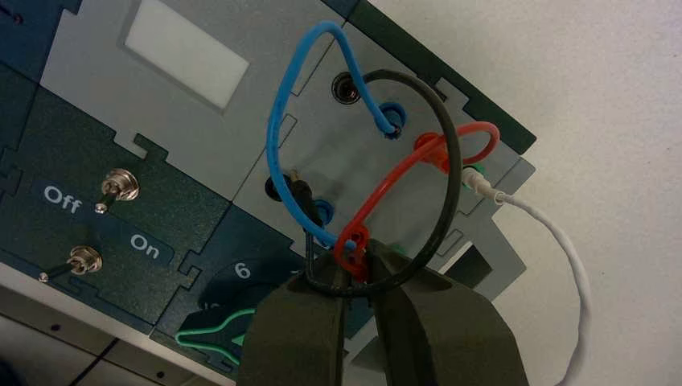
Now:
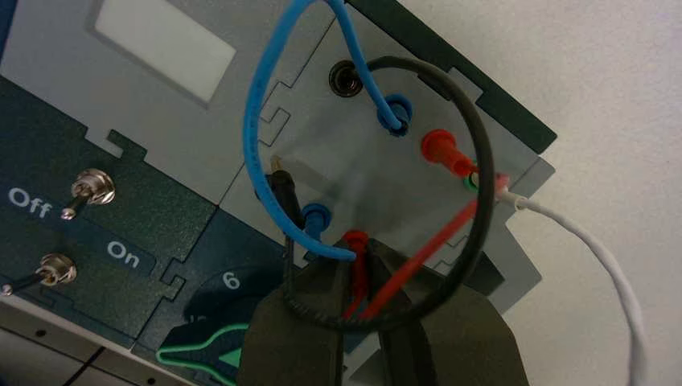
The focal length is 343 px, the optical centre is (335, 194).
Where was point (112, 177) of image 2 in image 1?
[136, 176]
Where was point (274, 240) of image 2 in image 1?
[282, 233]
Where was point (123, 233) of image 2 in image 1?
[145, 227]
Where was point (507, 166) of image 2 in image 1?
[493, 165]
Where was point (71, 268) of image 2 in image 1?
[98, 259]
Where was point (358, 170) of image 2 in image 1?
[357, 169]
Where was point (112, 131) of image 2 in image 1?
[138, 135]
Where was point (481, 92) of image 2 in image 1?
[467, 99]
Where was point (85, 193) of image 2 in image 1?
[113, 190]
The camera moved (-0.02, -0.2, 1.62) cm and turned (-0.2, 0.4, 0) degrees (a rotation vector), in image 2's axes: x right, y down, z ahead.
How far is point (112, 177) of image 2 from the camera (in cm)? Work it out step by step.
Same point in image 1: (136, 176)
Lens distortion: small
Without the rotation = (136, 176) rotated by (0.2, -0.4, 0) degrees = (133, 175)
Shift in x = 133 - 112 = 21 px
Pixels from centre = 133 - 335 = -202 px
Depth = (focal length * move right - pixels from centre * move ahead) / shift = (343 * (-0.02) - (-202) * 1.62) / 21 = (-6.86 - (-327.24)) / 21 = 320.38 / 21 = 15.3 cm
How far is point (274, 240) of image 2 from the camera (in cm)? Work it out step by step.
Same point in image 1: (282, 233)
Lens distortion: small
Without the rotation = (282, 233) rotated by (0.2, -0.4, 0) degrees = (280, 232)
Shift in y = 232 - 240 = -8 px, too small to triangulate
Estimated depth ~ 15.8 cm
